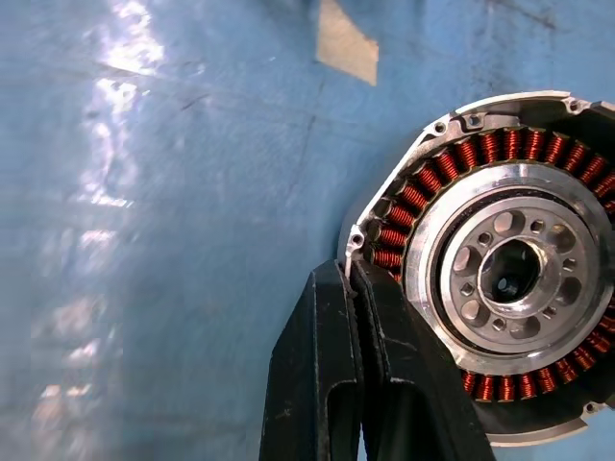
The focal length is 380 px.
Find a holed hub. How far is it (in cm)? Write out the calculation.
Position in the image: (507, 271)
Endpoints: (518, 197), (518, 352)
Apparent size = 352 - 197 = 155 px
Actual size ≈ 4.6 cm
Depth = focal length * actual size / apparent size = 380 * 4.6 / 155 = 11.3 cm
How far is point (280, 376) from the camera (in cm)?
6.2
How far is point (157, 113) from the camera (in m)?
0.10
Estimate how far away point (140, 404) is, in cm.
9.8
